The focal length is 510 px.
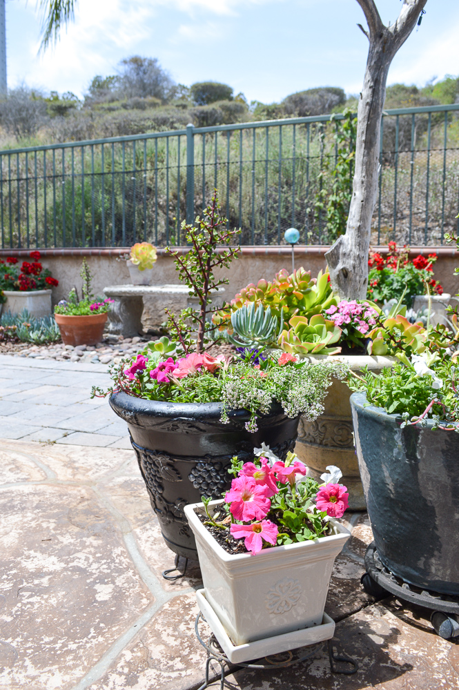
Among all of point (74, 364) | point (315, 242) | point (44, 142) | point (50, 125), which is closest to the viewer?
point (74, 364)

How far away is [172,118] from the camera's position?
19.5 metres

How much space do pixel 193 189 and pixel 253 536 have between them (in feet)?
20.8

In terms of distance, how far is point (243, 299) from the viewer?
2432 millimetres

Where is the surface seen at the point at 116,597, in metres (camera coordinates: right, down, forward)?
(-0.35, 0.78, 1.59)

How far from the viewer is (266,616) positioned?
121cm

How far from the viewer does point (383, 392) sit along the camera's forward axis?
4.86 feet

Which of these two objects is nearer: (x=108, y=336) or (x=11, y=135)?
(x=108, y=336)

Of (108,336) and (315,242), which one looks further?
(315,242)

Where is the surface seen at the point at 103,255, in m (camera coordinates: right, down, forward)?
(-1.78, -1.27, 7.30)

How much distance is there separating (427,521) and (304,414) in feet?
1.53

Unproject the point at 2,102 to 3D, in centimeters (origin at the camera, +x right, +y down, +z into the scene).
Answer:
(-911, -973, 2064)

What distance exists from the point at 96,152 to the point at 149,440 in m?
10.7

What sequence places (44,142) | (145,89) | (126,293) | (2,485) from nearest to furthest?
(2,485)
(126,293)
(44,142)
(145,89)

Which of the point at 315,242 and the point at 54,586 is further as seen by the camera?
the point at 315,242

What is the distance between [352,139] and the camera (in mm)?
5844

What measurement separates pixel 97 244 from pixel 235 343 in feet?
21.6

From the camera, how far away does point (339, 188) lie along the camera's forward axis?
5.93 metres

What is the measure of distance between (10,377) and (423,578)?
4.14 m

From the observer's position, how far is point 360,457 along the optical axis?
5.20 feet

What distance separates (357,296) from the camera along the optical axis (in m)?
2.68

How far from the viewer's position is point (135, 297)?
680 cm

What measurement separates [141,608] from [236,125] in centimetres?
604
